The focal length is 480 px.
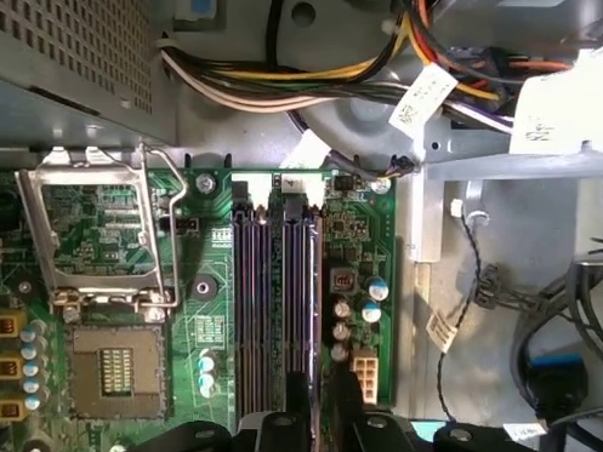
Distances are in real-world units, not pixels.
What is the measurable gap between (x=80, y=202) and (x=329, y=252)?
10.5 centimetres

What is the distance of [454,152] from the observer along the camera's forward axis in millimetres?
205

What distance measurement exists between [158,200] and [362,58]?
10.3cm

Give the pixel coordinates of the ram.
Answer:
(314, 432)

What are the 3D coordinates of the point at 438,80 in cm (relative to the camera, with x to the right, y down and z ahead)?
(4.7, -5.0, 16.8)

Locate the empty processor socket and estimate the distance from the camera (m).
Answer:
(112, 365), 0.200 m

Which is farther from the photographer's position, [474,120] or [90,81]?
[474,120]

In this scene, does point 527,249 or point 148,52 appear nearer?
point 148,52

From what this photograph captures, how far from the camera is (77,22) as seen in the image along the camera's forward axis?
0.101 meters

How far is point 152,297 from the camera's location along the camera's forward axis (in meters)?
0.194

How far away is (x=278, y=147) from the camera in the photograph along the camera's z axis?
0.205 meters

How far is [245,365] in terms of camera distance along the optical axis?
0.650 ft

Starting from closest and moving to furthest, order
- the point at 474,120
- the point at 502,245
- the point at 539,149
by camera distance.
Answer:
1. the point at 539,149
2. the point at 474,120
3. the point at 502,245

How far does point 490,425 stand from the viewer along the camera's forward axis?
0.228m

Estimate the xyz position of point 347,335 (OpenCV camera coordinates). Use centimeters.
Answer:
(1.9, 4.4, 19.4)

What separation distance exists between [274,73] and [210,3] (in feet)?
0.137

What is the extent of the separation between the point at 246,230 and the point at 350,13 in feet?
0.331

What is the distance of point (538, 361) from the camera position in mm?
226

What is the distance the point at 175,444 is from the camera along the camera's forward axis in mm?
96
